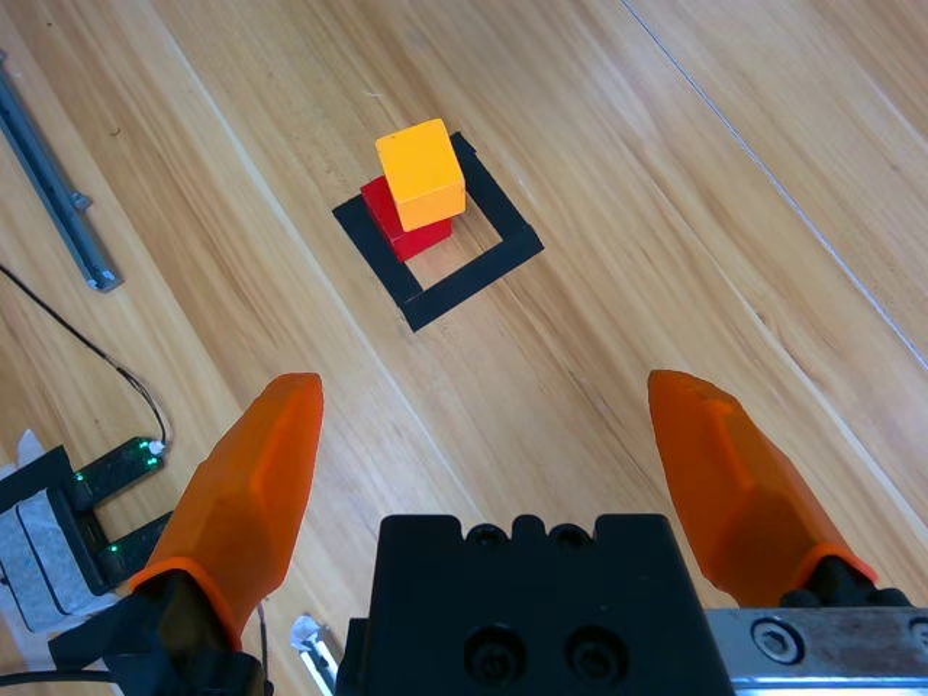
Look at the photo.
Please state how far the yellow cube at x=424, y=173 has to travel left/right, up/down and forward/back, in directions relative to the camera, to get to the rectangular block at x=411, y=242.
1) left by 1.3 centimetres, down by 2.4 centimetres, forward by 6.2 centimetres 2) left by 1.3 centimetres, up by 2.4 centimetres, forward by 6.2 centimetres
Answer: 1
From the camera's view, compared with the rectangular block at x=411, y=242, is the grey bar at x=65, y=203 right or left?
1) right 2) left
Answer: 2
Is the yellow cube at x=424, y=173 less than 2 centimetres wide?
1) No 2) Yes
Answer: 1
